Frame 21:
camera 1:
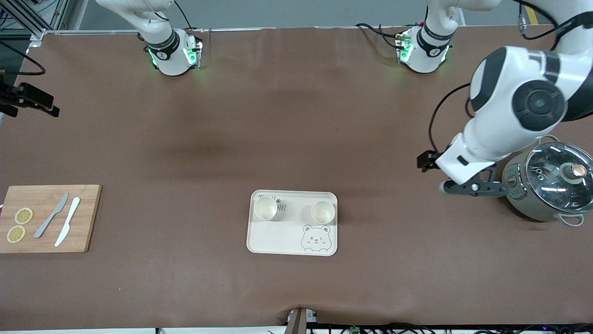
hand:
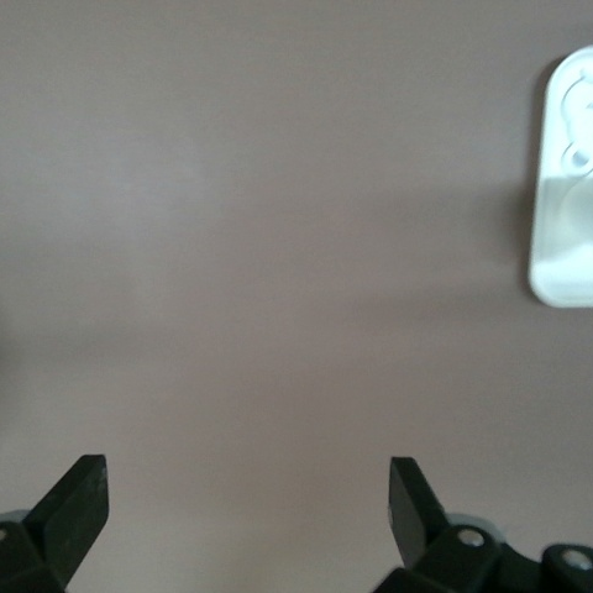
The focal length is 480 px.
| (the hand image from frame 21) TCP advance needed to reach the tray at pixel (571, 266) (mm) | 278 |
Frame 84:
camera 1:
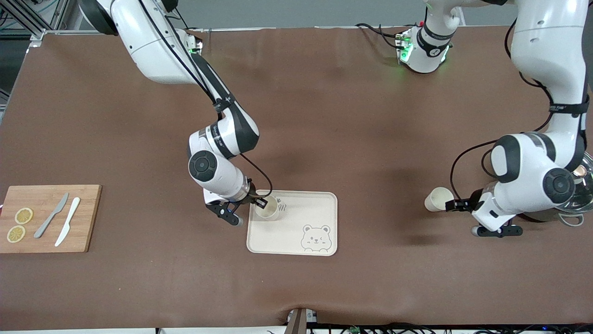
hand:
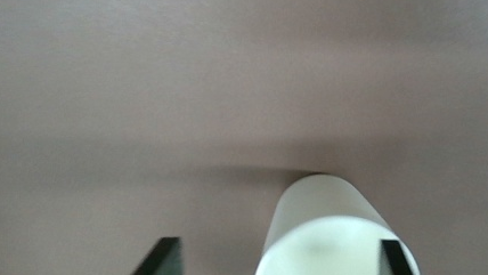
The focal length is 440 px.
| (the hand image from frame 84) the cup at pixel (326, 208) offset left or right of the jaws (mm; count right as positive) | 20 |
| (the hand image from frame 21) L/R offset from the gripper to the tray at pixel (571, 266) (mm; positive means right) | 278 |
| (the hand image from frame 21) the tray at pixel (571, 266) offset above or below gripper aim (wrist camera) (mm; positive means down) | -71 |
